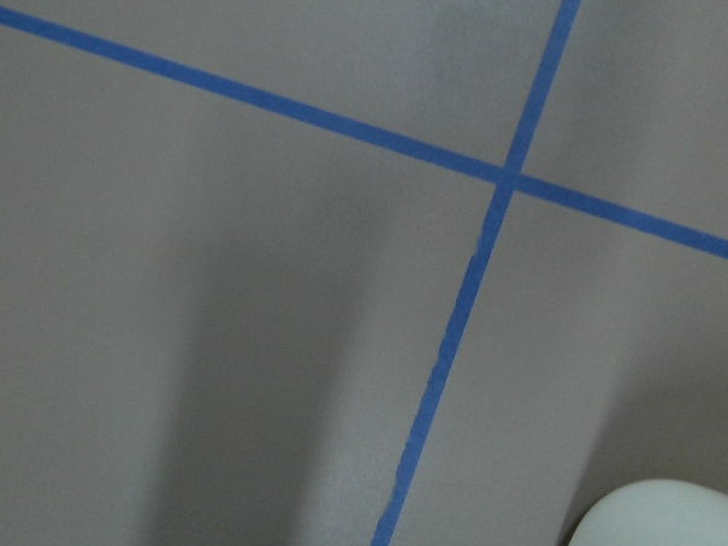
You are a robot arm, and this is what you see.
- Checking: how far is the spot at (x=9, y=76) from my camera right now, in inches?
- About 12.7 in.
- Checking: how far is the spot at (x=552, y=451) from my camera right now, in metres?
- About 0.315 m.
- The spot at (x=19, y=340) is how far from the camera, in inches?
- About 12.8 in.
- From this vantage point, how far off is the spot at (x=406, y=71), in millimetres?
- About 313 mm.
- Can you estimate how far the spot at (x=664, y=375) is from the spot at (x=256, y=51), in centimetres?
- About 29.3 cm.
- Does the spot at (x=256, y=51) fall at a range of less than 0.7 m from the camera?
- Yes.
